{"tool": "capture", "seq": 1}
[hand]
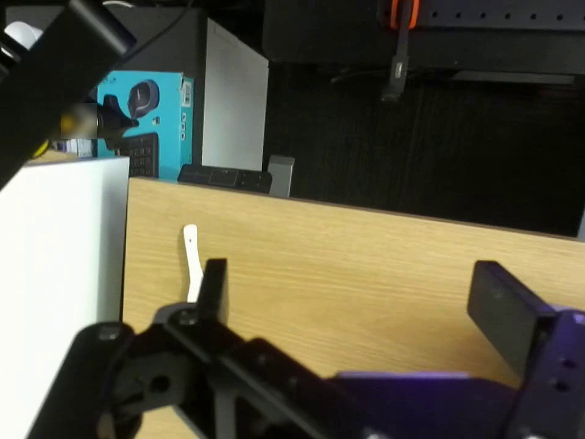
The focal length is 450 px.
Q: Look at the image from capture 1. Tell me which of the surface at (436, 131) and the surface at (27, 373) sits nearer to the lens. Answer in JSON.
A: {"value": "surface at (27, 373)"}
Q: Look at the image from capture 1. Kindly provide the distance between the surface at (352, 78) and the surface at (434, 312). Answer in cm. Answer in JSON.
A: {"value_cm": 86.4}
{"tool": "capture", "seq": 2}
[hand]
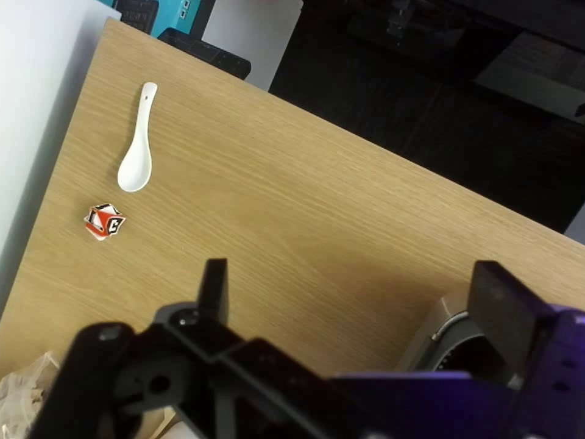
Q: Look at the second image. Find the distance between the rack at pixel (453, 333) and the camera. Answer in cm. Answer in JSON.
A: {"value_cm": 37.9}
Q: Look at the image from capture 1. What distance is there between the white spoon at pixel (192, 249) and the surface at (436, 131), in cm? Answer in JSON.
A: {"value_cm": 88.8}
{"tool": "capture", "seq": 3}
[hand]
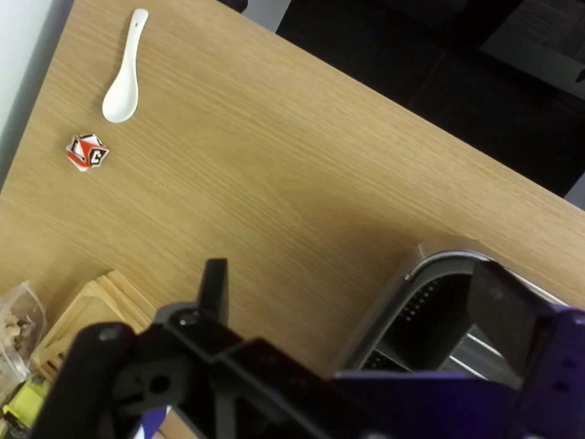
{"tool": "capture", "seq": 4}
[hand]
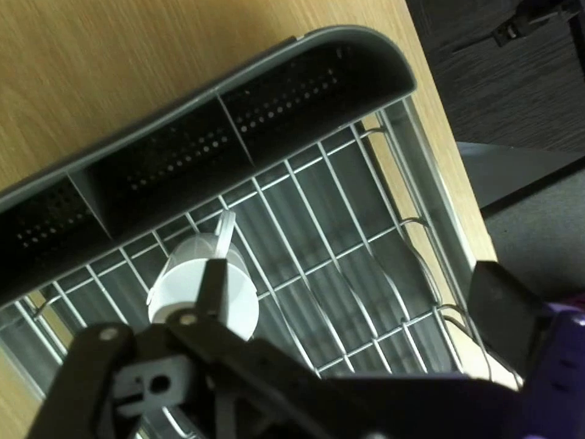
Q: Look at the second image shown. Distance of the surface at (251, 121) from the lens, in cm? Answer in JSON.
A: {"value_cm": 54.1}
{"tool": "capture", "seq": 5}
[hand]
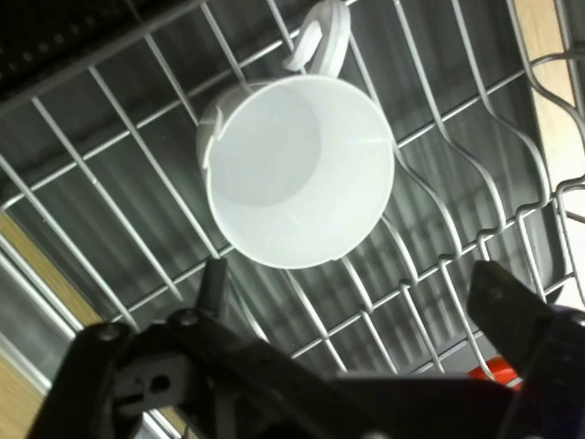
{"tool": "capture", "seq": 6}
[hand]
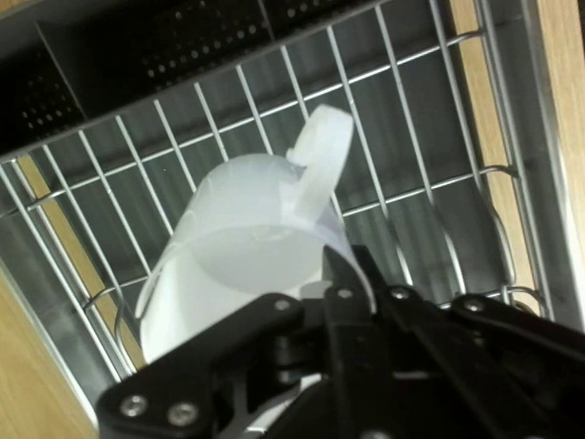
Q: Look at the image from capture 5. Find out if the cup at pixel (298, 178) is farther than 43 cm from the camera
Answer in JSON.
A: {"value": false}
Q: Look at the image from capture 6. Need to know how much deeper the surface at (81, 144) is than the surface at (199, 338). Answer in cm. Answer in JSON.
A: {"value_cm": 21.5}
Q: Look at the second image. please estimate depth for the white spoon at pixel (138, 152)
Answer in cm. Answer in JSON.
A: {"value_cm": 56.1}
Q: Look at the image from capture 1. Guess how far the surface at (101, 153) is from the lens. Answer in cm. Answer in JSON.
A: {"value_cm": 77.3}
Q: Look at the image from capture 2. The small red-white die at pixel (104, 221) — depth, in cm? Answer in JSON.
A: {"value_cm": 57.0}
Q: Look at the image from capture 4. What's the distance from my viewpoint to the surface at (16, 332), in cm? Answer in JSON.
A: {"value_cm": 31.6}
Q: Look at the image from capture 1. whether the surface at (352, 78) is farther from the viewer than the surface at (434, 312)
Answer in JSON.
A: {"value": true}
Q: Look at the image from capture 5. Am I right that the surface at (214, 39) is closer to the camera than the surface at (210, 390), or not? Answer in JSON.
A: {"value": false}
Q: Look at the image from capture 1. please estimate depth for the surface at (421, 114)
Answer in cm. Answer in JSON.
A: {"value_cm": 124.5}
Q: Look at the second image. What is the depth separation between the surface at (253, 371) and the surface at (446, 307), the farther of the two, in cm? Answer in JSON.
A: {"value_cm": 33.1}
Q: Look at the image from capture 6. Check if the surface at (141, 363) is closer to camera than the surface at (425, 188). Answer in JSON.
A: {"value": false}
